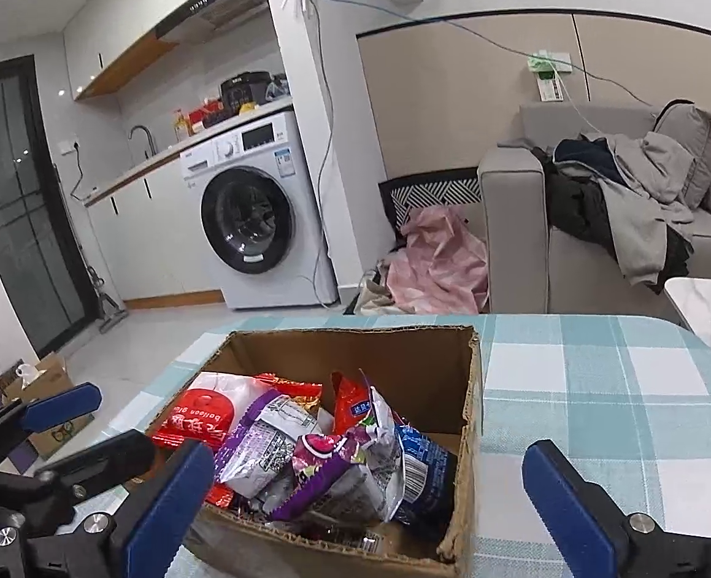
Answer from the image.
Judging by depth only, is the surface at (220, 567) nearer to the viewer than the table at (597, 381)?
yep
